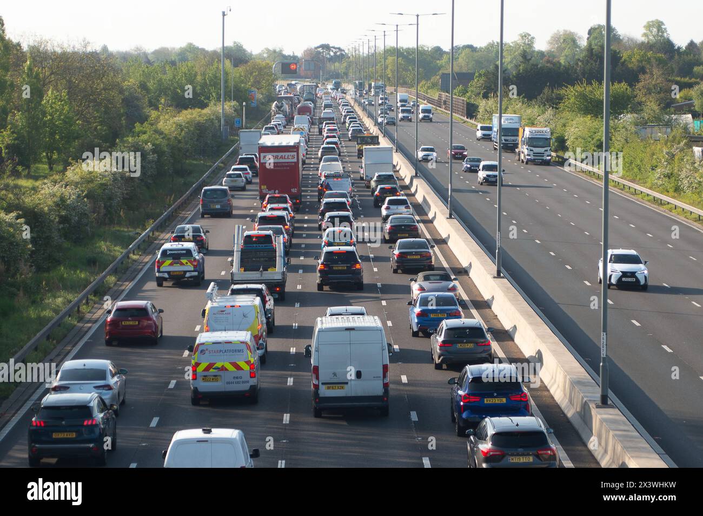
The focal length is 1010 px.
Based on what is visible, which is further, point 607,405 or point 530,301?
point 530,301

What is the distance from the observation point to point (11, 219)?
37094mm

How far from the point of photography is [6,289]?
115 ft

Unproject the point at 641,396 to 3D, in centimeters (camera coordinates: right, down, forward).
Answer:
(668, 320, 2320)

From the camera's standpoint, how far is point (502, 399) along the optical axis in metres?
20.1

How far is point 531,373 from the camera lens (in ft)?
82.6

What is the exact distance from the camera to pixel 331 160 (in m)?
74.2

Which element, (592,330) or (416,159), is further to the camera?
(416,159)

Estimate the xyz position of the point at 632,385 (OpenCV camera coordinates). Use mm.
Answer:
(6736, 3067, 24125)

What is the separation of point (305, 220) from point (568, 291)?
23.1m

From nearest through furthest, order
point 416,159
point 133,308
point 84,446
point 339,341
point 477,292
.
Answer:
1. point 84,446
2. point 339,341
3. point 133,308
4. point 477,292
5. point 416,159

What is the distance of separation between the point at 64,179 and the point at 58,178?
3.25 feet

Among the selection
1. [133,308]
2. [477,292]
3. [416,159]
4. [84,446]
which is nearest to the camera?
[84,446]

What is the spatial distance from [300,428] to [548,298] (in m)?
15.6

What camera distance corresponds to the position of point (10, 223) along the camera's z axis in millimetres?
36875

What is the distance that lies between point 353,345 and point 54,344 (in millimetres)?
11341

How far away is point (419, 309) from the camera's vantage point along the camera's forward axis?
2966cm

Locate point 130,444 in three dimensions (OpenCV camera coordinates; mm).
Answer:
(-4399, 3711, 19984)

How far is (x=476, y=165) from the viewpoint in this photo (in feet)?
255

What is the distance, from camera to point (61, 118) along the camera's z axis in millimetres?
69875

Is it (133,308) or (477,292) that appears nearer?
(133,308)

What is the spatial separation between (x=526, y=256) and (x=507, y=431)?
27547 mm

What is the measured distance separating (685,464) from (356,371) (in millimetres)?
6839
